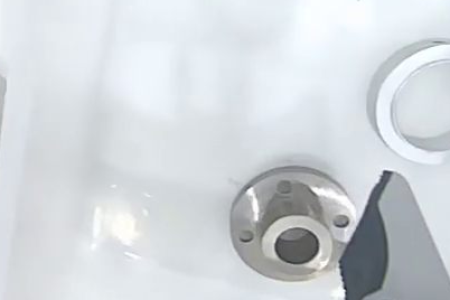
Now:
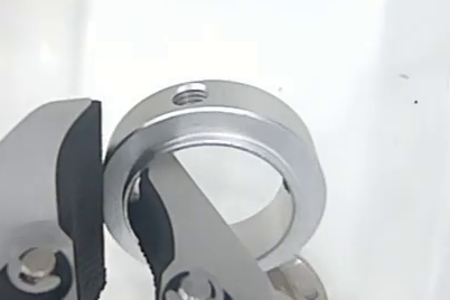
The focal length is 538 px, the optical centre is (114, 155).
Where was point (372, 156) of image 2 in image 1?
[440, 86]
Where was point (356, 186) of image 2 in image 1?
[414, 116]
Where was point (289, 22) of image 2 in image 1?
out of view
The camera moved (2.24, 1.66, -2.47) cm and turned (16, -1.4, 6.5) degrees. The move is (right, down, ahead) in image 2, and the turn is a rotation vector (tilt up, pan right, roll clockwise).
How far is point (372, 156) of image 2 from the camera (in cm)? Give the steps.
Match in image 1: (440, 86)
Lens distortion: too large to triangulate
Depth ~ 24.0 cm
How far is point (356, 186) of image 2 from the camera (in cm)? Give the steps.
Match in image 1: (414, 116)
Lens distortion: too large to triangulate
Depth ~ 24.2 cm
